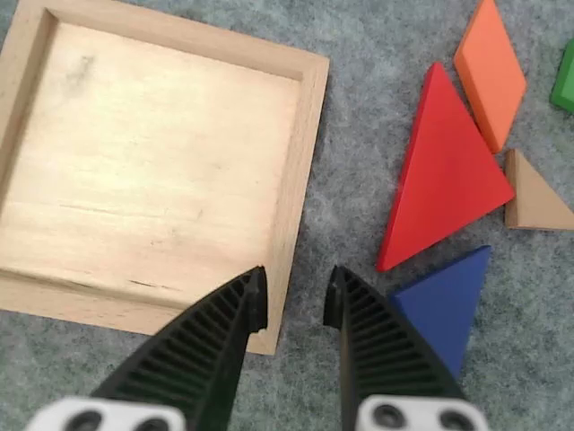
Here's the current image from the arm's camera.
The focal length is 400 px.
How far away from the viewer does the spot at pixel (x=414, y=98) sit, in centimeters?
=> 18.5
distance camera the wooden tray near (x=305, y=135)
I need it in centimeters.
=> 16.8
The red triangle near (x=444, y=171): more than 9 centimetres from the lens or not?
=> yes
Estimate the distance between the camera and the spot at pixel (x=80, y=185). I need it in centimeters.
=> 15.7
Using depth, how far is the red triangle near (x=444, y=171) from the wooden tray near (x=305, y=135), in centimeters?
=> 6.1
